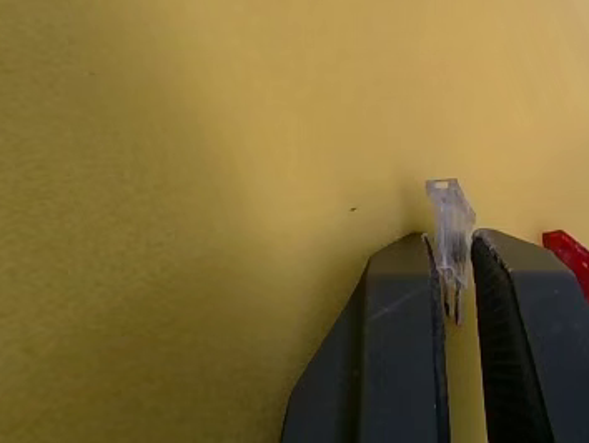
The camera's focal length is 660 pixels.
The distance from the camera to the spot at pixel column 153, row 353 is 2.8 inches.
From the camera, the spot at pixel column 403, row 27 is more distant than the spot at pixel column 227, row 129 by 1.2 inches.
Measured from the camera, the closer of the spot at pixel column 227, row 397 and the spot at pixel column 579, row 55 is the spot at pixel column 227, row 397.
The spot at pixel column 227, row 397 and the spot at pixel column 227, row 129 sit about 1.3 inches from each other.
